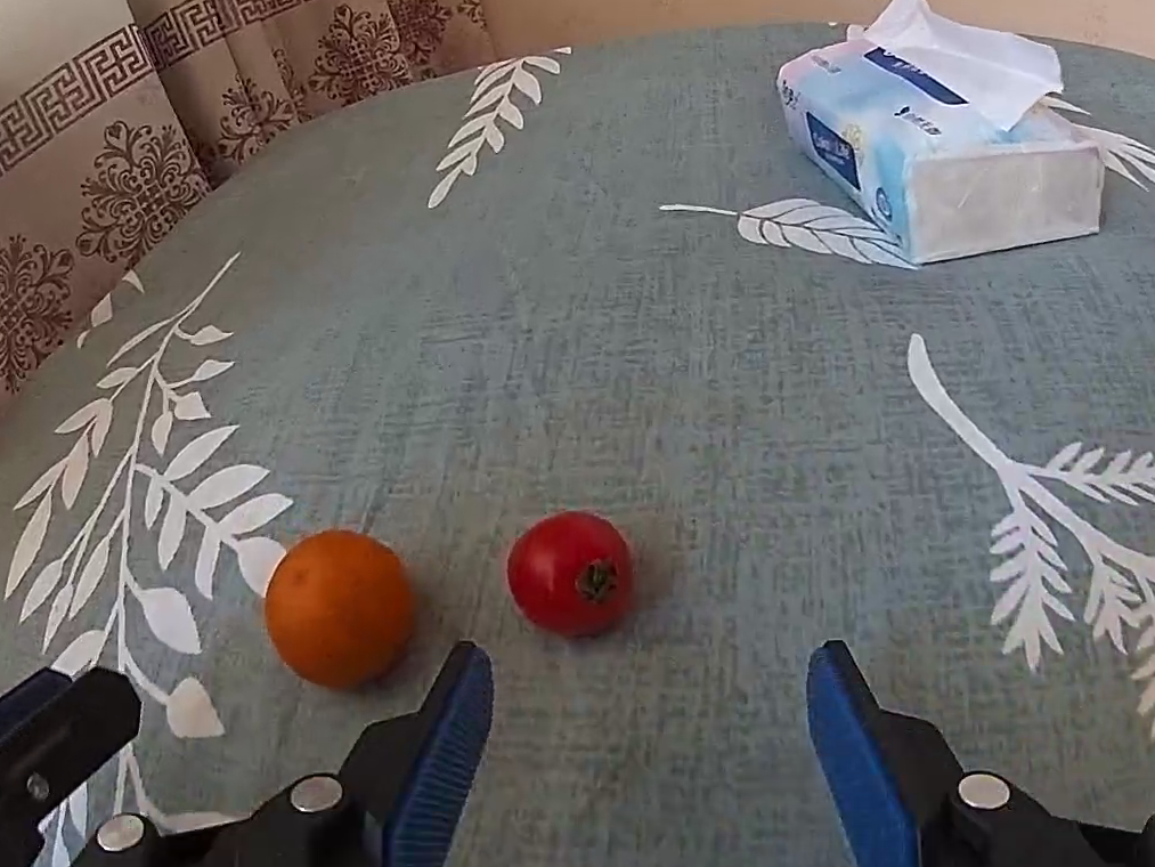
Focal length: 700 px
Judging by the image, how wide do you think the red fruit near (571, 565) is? 2.8 cm
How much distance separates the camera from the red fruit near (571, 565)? 14.8 cm
